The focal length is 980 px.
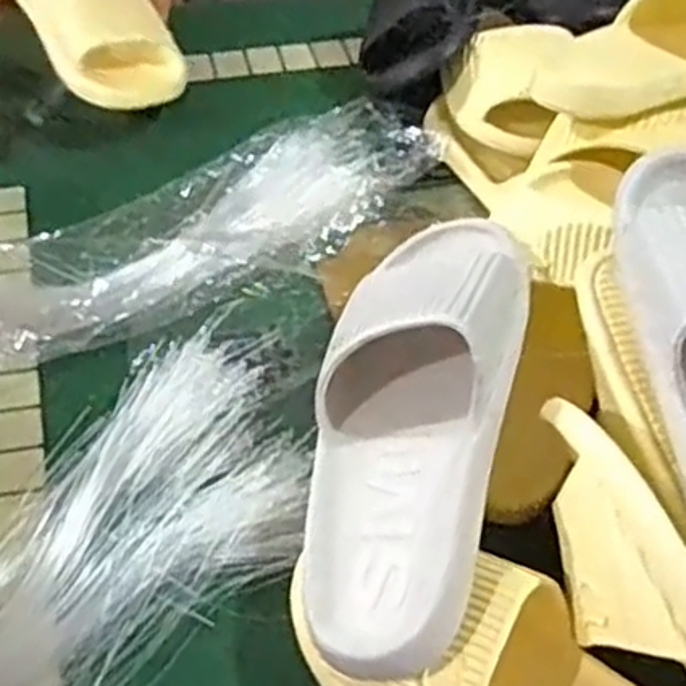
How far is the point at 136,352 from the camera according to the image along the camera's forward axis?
637 millimetres

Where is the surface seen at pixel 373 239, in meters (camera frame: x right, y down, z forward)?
(0.022, -0.076, 0.717)

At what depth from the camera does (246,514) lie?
1.841ft

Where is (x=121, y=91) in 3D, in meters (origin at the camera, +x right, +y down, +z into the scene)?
(-0.174, -0.198, 0.752)

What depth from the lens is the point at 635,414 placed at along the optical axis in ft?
1.778

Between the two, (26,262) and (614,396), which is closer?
(614,396)

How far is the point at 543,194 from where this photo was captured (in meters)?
0.658

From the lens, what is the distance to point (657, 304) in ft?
1.699

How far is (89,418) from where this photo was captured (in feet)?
2.002

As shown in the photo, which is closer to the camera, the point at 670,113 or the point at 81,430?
the point at 81,430

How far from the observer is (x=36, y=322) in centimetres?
64.7

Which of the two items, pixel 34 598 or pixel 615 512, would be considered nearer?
pixel 615 512

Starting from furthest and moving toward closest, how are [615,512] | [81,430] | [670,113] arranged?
[670,113] > [81,430] > [615,512]

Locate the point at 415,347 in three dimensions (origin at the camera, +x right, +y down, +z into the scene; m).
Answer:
(0.043, 0.003, 0.587)

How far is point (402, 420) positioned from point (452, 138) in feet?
0.999

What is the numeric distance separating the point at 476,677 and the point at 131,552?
0.197 metres

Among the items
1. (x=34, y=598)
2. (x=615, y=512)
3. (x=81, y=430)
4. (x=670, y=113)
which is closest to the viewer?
(x=615, y=512)

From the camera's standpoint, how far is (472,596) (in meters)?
0.488

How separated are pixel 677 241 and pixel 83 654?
0.381m

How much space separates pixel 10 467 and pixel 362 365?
221mm

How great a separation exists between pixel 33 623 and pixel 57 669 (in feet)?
0.088

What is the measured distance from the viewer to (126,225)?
0.718m

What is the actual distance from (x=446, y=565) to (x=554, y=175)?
30.4 centimetres
